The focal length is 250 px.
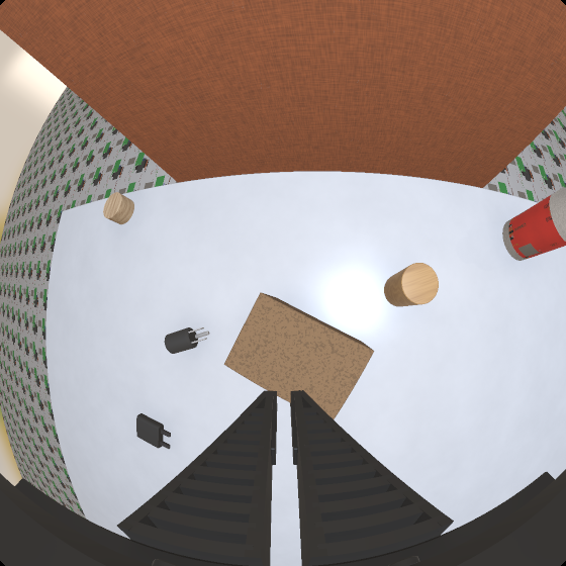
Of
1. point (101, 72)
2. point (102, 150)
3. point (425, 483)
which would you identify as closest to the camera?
point (425, 483)

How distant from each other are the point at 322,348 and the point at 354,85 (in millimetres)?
526

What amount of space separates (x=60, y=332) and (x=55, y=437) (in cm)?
235.7

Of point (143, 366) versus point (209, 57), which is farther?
point (209, 57)

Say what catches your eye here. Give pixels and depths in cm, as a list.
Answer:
- bottle (538, 227): 16.4 cm
- cylinder (411, 286): 19.1 cm
- charger (183, 340): 26.3 cm
- box (297, 354): 19.5 cm

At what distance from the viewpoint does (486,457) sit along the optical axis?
0.651 feet

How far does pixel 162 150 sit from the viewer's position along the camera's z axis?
642 millimetres

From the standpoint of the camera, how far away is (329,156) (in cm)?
67.7

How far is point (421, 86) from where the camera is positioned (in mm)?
345

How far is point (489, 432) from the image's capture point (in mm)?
205

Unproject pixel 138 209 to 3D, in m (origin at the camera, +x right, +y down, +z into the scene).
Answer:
(-0.227, -0.115, 0.331)

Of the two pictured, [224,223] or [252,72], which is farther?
[252,72]

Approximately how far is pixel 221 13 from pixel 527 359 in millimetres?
710

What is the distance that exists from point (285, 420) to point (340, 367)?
12.4cm

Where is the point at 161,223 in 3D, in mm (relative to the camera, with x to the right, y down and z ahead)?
(-175, -85, 319)

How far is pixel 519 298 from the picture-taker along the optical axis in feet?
0.727

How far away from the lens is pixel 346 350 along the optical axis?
0.189 m

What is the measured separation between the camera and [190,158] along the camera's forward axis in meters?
0.703
